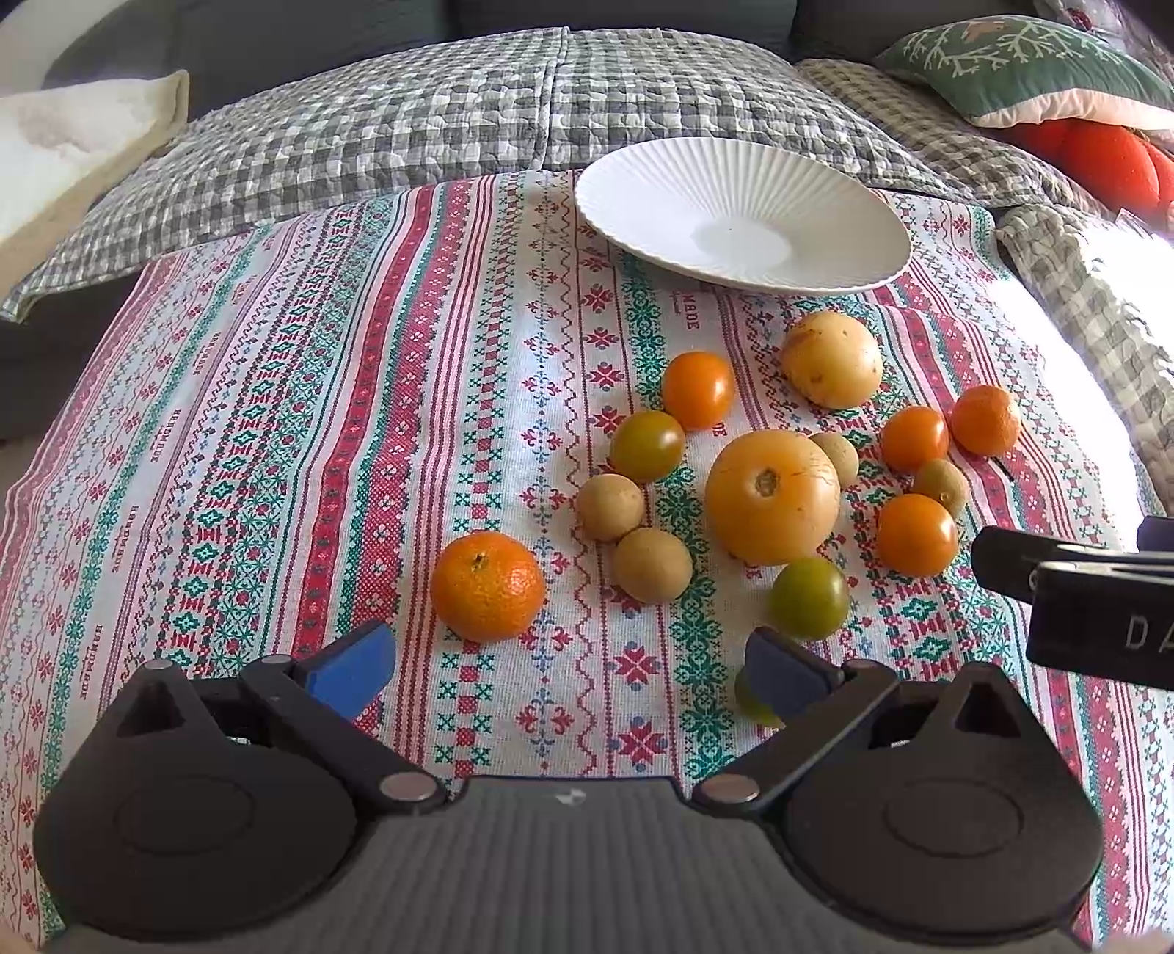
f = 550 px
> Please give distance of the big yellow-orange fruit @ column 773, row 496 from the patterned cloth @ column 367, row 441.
18.0 centimetres
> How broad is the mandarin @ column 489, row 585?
3.7 centimetres
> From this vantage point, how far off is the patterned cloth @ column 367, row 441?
24.6 centimetres
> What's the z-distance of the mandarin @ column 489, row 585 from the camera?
17.0 centimetres
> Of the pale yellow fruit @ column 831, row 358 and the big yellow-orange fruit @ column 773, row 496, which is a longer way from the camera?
the pale yellow fruit
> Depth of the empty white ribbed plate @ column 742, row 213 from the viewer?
33.1 centimetres
